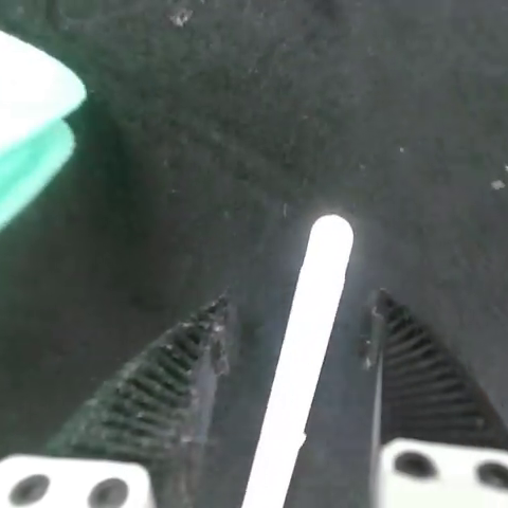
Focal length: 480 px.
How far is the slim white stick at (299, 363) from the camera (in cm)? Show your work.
Actual size ≈ 1.3 cm
Opposite edges: (278, 358), (320, 369)
Size in the image = √((320 − 278)² + (369 − 358)²) = 43 px
Distance from the camera = focal length × actual size ÷ size in the image = 480 × 1.3 ÷ 43 = 14.5 cm
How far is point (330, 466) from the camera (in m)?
0.157
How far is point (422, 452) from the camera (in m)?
0.079
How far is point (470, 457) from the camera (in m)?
0.078
